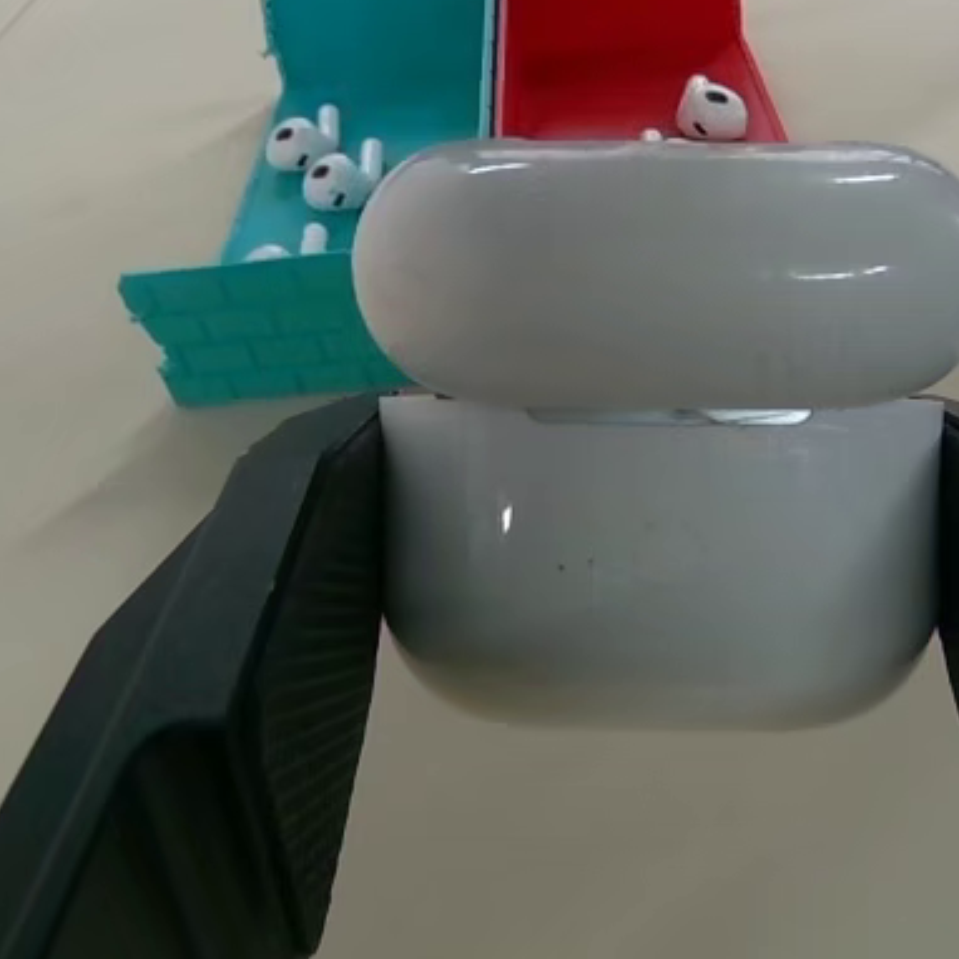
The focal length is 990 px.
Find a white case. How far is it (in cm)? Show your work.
Position in the image: (669, 440)
Edges: (387, 562), (934, 565)
Size in pixels = sqrt((934 - 387)^2 + (565 - 562)^2) = 547 px
Real size: about 4.7 cm
Distance = focal length * real size / size in pixels = 990 * 4.7 / 547 = 8.5 cm
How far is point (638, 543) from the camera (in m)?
0.082
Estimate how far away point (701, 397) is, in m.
0.081
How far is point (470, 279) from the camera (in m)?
0.078
